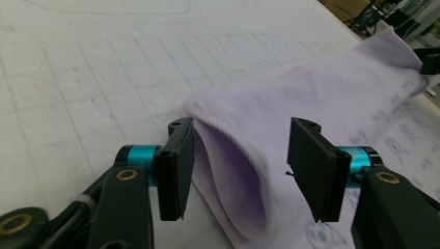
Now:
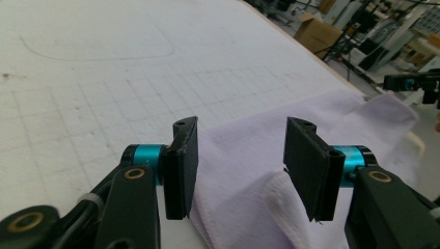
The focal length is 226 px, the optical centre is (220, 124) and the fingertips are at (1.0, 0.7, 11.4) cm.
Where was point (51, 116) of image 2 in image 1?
[43, 78]
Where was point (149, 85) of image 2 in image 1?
[161, 47]
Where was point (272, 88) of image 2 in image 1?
[299, 58]
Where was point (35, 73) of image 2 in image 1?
[25, 24]
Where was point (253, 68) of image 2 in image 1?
[279, 34]
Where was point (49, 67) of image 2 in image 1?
[41, 19]
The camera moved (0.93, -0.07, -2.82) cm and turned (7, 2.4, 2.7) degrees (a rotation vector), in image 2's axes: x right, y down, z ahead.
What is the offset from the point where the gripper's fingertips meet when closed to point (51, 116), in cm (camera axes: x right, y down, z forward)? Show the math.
Same point in image 1: (43, 78)
Lens distortion: small
Corrected for the turn = (43, 78) rotated by (-7, -2.4, -2.7) degrees = (29, 114)
Parallax in x = 29 − 51 = -22 px
Pixels from centre = 29 − 220 = -191 px
Depth = (focal length × move right − pixels from centre × move ahead) ÷ parallax = (226 × 0.93 − (-191) × (-2.82)) ÷ (-22) = (210.18 − 538.62) ÷ (-22) = -328.44 ÷ (-22) = 14.9 cm
Right of the camera = (x − centre x) × depth ÷ focal length = (51 − 220) × 14.9 ÷ 226 = -11.1 cm
Down from the camera = (y − centre y) × depth ÷ focal length = (116 − 124) × 14.9 ÷ 226 = -0.5 cm
From the fingertips = (right, down, depth) − fingertips = (-11.1, -0.5, 14.9) − (1.0, 0.7, 11.4) = (-12.1, -1.2, 3.5) cm
Between the fingers? no
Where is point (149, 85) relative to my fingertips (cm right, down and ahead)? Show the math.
Same point in image 1: (161, 47)
Lens distortion: small
Corrected for the turn = (161, 47) rotated by (-7, -2.4, -2.7) degrees = (150, 79)
Parallax in y = 79 − 85 = -6 px, too small to triangulate
Depth ≈ 21.1 cm
Right of the camera = (x − centre x) × depth ÷ focal length = (149 − 220) × 21.1 ÷ 226 = -6.6 cm
Down from the camera = (y − centre y) × depth ÷ focal length = (85 − 124) × 21.1 ÷ 226 = -3.6 cm
From the fingertips = (right, down, depth) − fingertips = (-6.6, -3.6, 21.1) − (1.0, 0.7, 11.4) = (-7.6, -4.3, 9.7) cm
Between the fingers? no
